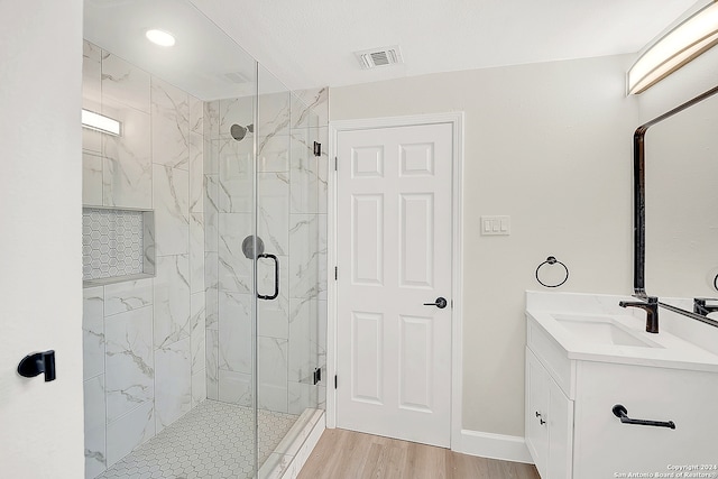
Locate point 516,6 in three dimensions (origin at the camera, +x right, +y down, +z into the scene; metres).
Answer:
(0.69, -1.02, 1.46)

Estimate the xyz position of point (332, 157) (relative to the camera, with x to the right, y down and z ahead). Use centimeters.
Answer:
(-18, -56, 227)

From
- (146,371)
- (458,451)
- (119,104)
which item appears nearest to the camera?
(119,104)

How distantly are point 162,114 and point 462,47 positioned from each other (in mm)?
1594

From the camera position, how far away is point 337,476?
1.85 metres

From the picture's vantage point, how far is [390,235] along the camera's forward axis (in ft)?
7.11

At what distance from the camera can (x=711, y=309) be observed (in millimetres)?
1301

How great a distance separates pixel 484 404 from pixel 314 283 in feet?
4.31

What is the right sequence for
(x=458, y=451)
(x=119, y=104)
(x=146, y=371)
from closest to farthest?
1. (x=119, y=104)
2. (x=146, y=371)
3. (x=458, y=451)

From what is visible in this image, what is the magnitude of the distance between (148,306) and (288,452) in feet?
3.69

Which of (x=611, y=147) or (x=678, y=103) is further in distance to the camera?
(x=611, y=147)

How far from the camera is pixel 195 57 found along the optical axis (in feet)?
5.37

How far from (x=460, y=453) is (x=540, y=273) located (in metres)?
1.20

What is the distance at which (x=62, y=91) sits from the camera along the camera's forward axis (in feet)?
2.82

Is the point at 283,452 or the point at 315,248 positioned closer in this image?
the point at 283,452

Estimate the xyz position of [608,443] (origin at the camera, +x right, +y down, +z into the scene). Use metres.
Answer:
(0.98, 0.80, 1.30)

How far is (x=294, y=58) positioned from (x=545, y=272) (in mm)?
1921

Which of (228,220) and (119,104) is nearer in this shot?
(119,104)

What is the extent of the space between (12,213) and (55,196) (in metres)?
0.10

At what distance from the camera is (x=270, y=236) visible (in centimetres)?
197

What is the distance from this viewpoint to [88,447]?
1.28 m

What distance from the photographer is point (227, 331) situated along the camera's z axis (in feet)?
6.23

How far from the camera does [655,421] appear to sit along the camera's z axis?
124 cm
